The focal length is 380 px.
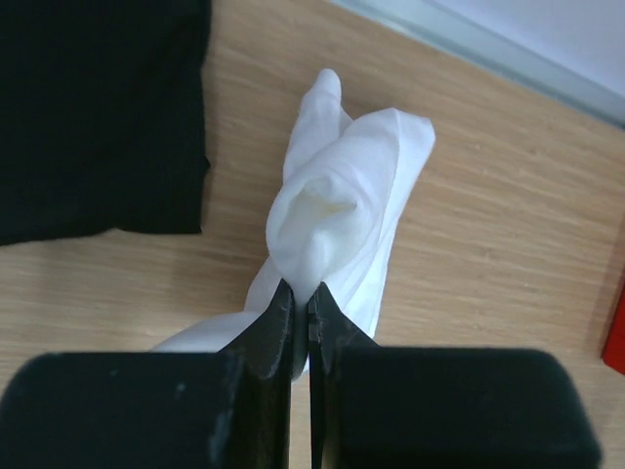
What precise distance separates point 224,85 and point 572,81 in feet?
1.173

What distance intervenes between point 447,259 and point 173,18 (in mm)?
309

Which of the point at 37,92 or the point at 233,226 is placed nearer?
the point at 37,92

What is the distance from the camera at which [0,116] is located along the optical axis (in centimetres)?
22.8

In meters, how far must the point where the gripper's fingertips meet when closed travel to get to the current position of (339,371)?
0.114

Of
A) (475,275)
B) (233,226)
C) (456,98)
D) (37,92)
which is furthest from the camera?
(475,275)

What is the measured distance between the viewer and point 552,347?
1.519 ft

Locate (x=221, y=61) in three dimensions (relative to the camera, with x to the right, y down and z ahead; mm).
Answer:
(-67, -127, 276)

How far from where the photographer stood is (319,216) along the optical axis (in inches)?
5.91

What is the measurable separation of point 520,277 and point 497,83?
205mm

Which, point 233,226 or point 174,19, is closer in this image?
point 174,19

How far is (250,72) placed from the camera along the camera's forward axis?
28.4cm

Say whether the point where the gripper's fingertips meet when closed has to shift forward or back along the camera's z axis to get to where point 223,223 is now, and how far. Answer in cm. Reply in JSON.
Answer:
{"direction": "forward", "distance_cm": 15.4}

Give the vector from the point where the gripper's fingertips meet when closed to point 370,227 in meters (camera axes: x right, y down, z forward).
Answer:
(0.029, -0.022, 0.021)

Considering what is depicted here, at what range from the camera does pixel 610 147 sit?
16.49 inches

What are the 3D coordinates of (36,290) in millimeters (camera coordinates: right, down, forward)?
(-198, 39, 272)

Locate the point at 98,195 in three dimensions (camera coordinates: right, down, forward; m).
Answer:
(-0.140, -0.027, 0.248)

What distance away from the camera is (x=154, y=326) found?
30.5 cm

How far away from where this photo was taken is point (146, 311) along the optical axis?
0.984ft

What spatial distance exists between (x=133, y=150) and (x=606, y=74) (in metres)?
0.450

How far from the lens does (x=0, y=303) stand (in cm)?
26.6

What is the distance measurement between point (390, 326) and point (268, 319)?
0.986 ft

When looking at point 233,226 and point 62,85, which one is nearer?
point 62,85

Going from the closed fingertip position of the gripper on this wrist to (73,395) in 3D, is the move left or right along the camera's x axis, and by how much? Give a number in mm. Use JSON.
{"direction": "left", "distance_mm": 16}

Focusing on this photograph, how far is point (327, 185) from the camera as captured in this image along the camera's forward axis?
15.3 centimetres

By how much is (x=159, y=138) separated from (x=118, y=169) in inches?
1.32

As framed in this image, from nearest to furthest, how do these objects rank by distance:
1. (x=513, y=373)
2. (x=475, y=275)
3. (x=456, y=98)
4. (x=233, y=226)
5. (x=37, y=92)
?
(x=513, y=373) < (x=37, y=92) < (x=233, y=226) < (x=456, y=98) < (x=475, y=275)
